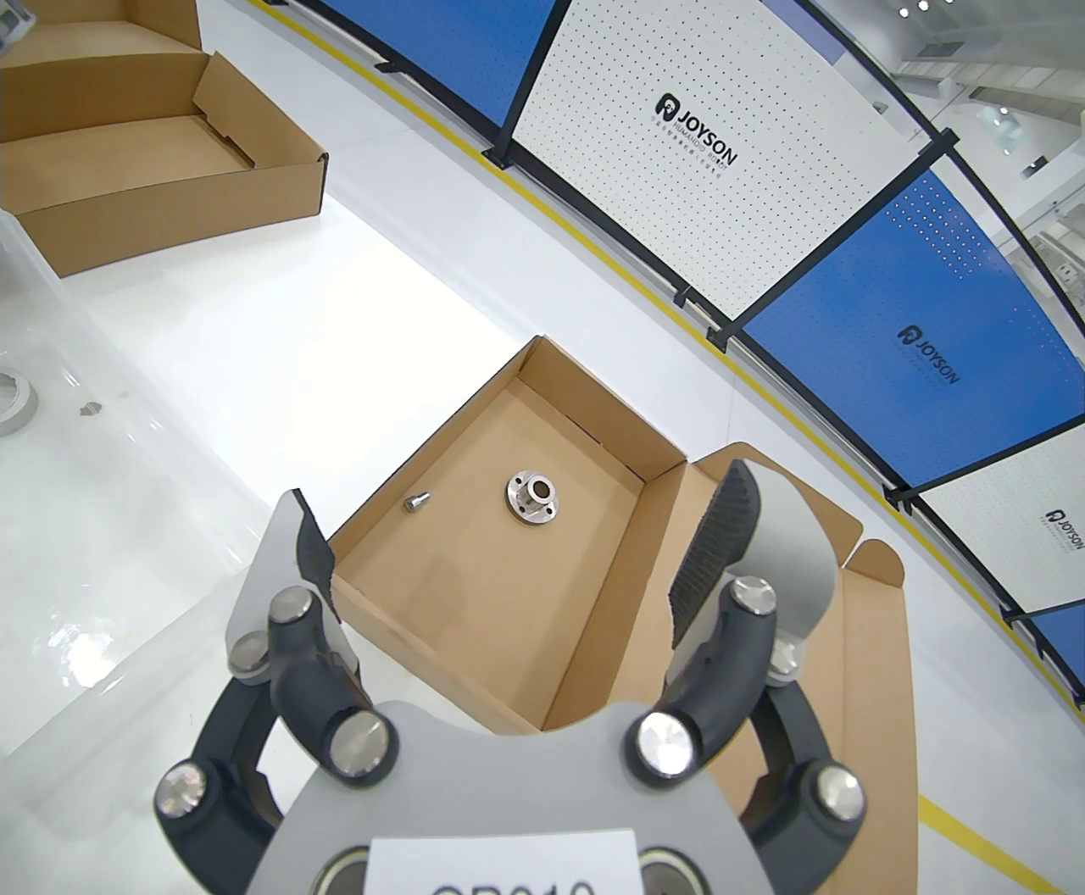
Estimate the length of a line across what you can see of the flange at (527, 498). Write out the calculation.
True size ≈ 4.7 cm
Endpoints: (507, 504), (555, 492)
Size in pixels = √((555 − 507)² + (504 − 492)²) = 49 px
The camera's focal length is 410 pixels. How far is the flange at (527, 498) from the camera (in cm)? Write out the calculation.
Depth = focal length × true size / size in pixels = 410 × 4.7 / 49 = 39.3 cm
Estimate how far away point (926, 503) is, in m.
1.921
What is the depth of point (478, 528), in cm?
35.5
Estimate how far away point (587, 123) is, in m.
1.464
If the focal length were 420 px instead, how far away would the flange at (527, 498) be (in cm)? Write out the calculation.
Depth = focal length × true size / size in pixels = 420 × 4.7 / 49 = 40.3 cm
